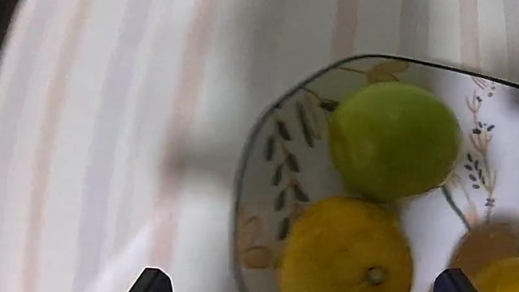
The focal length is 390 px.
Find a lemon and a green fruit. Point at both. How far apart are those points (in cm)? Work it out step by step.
Lemon: pixel (346, 262), depth ≈ 13.8 cm
Green fruit: pixel (395, 141), depth ≈ 15.2 cm
Offset across the image ≈ 4.9 cm
Depth offset = 15.2 − 13.8 = 1.4 cm
Straight-line distance = √(offset across the image² + depth offset²) = √(4.9² + 1.4²) = 5.1 cm
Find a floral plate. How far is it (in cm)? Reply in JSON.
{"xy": [516, 130], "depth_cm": 20.2}
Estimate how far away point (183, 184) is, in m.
0.201
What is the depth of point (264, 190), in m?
0.182
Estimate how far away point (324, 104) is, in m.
0.191
